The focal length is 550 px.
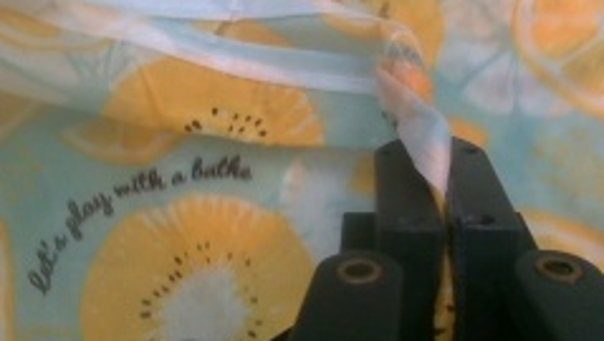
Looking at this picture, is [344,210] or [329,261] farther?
[344,210]

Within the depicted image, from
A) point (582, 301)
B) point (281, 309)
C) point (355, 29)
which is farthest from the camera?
point (355, 29)

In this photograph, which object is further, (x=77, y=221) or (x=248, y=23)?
(x=248, y=23)

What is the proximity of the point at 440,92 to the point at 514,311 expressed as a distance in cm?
5.5

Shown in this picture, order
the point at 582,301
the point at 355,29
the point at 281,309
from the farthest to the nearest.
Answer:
1. the point at 355,29
2. the point at 281,309
3. the point at 582,301

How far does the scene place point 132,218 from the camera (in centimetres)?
10.3

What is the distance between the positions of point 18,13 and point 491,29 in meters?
0.11

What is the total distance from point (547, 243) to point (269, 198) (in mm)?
60

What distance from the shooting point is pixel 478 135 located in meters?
0.12

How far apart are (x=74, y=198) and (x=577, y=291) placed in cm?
8.7

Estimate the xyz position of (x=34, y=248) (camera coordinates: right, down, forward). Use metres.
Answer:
(-0.046, 0.014, 0.104)

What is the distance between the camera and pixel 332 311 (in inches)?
2.58

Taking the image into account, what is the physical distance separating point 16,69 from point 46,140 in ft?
0.06

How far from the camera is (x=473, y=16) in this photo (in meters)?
0.13

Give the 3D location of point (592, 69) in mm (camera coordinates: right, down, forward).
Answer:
(68, -24, 120)

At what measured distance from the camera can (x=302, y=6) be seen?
12.5 cm

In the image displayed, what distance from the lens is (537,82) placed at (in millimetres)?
122

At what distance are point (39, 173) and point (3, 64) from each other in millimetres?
27

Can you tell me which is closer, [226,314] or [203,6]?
[226,314]

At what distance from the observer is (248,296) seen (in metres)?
0.10

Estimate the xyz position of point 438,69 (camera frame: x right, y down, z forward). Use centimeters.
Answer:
(3.0, -2.2, 11.5)

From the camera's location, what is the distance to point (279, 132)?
0.11 metres

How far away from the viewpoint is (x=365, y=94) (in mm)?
114
